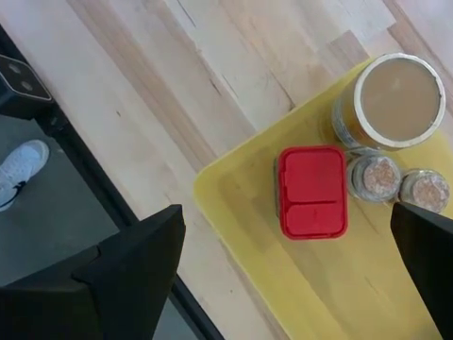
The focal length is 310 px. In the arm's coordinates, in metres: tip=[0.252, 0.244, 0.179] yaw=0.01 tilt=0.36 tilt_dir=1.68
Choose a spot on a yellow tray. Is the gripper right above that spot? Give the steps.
Yellow tray: at (251, 190)
Going straight down, the gripper lands at: (287, 194)
Offset right in the picture: about -0.032 m
Offset up in the picture: about -0.004 m
Picture right, in the arm's axes = (cos(yaw), sin(yaw)) = (cos(0.01), sin(0.01)) = (1.000, 0.010)
Picture up, in the arm's axes = (-sin(yaw), cos(yaw)) = (-0.010, 1.000)
Move = offset right * picture right + offset up * picture up = -0.032 * (1.000, 0.010) + (-0.004) * (-0.010, 1.000) = (-0.032, -0.004) m
Target = tip + move = (0.252, 0.244) + (-0.032, -0.004) = (0.220, 0.240) m
Length of the move = sqrt((-0.032)^2 + (-0.004)^2) = 0.032 m
Lined up (within 0.02 m)? 0.032 >= 0.02, so no
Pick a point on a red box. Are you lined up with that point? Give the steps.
Red box: at (313, 192)
Going straight down, the gripper lands at: (287, 194)
Offset right in the picture: about 0.019 m
Offset up in the picture: about 0.002 m
Picture right, in the arm's axes = (cos(yaw), sin(yaw)) = (cos(0.01), sin(0.01)) = (1.000, 0.010)
Picture up, in the arm's axes = (-sin(yaw), cos(yaw)) = (-0.010, 1.000)
Move = offset right * picture right + offset up * picture up = 0.019 * (1.000, 0.010) + 0.002 * (-0.010, 1.000) = (0.019, 0.002) m
Target = tip + move = (0.252, 0.244) + (0.019, 0.002) = (0.271, 0.246) m
Length of the move = sqrt(0.019^2 + 0.002^2) = 0.019 m
Lined up (within 0.02 m)? 0.019 < 0.02, so yes
